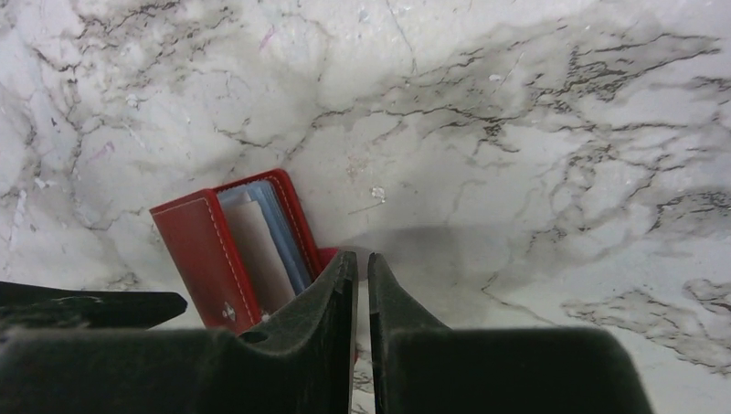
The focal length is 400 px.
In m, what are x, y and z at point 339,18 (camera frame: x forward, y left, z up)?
(0.147, 0.010, 0.070)

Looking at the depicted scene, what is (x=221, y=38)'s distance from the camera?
0.546ft

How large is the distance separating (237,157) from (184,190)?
1.57 inches

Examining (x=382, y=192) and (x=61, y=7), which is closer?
(x=382, y=192)

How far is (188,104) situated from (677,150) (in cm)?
19.3

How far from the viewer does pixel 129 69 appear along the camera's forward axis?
18.8 cm

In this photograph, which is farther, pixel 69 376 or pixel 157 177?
pixel 157 177

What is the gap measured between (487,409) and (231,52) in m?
0.172

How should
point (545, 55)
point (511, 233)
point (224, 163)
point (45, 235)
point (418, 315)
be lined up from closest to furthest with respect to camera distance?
point (418, 315) → point (545, 55) → point (511, 233) → point (224, 163) → point (45, 235)

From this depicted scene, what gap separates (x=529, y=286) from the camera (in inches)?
6.15

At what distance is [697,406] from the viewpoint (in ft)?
0.489

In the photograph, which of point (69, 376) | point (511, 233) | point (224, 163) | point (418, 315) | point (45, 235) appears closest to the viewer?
point (69, 376)

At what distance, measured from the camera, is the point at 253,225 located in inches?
6.36

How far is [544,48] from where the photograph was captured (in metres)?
0.127

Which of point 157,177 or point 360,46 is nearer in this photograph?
point 360,46

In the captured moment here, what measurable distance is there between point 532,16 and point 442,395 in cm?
13.1

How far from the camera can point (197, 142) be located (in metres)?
0.189

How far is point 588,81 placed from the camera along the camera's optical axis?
0.126m

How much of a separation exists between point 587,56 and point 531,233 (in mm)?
64

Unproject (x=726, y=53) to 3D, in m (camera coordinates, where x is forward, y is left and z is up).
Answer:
(0.112, -0.105, 0.045)

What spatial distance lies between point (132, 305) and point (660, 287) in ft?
0.652

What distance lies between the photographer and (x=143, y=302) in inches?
6.23

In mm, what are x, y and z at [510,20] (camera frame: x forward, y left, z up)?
(128, -47, 61)
